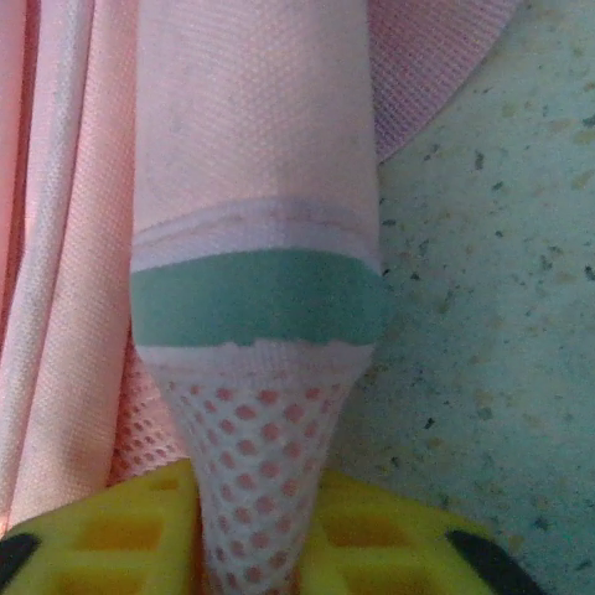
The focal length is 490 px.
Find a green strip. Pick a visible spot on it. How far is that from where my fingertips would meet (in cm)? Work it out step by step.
Where the fingertips would meet: pixel (239, 482), depth: about 9.3 cm
Green strip: pixel (239, 298), depth: about 5.5 cm
Forward = object depth - fingertip depth = 5.5 - 9.3 = -3.8 cm
Right of the fingertips: about -0.1 cm
Down from the fingertips: about -3.5 cm
Distance = sqrt(forward^2 + right^2 + down^2) = sqrt((-3.8)^2 + (-0.1)^2 + (-3.5)^2) = 5.2 cm
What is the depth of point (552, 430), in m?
0.08
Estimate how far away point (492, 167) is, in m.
0.08
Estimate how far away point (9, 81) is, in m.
0.10
